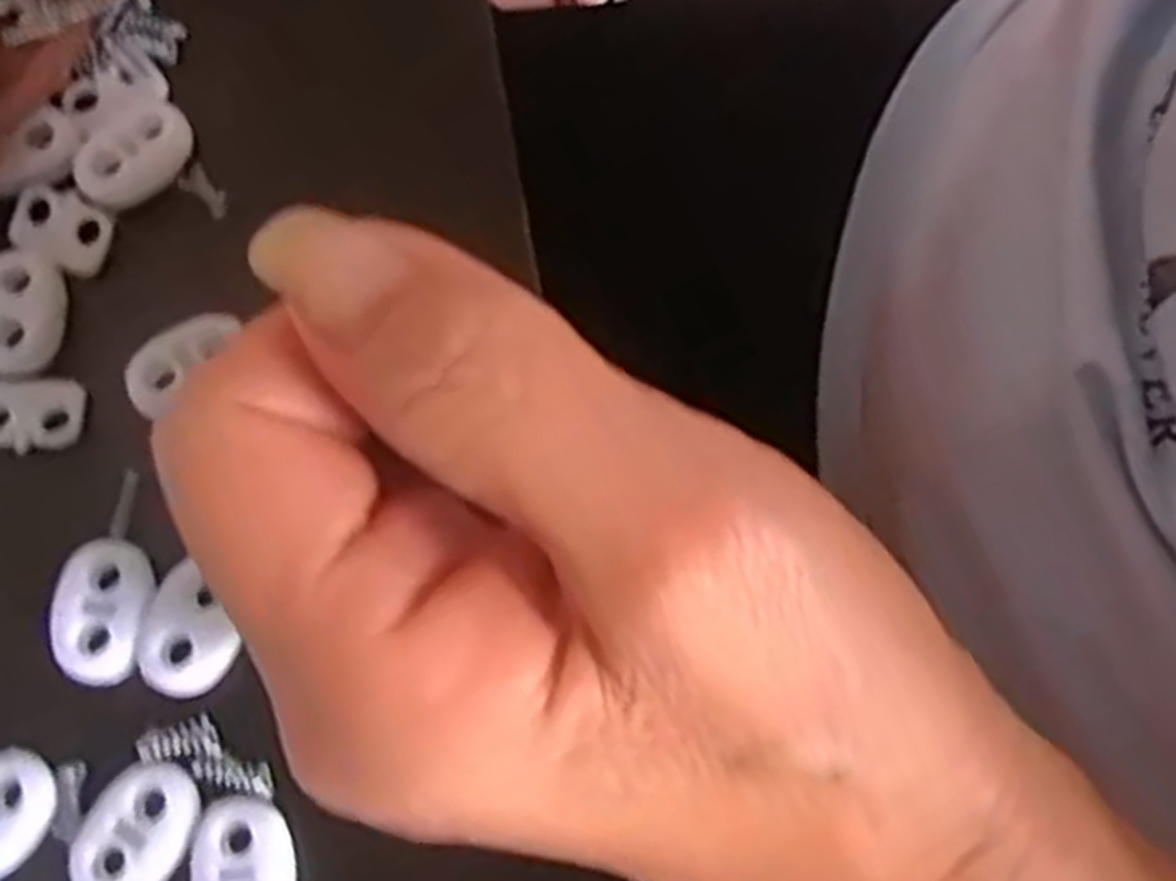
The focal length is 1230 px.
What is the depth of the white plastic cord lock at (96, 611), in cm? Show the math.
Edges: (120, 538), (81, 684)
Real span ≈ 2.5 cm
Span in pixels = √((120 − 81)² + (684 − 538)²) = 151 px
Depth = focal length × real span / span in pixels = 1230 × 2.5 / 151 = 20.4 cm
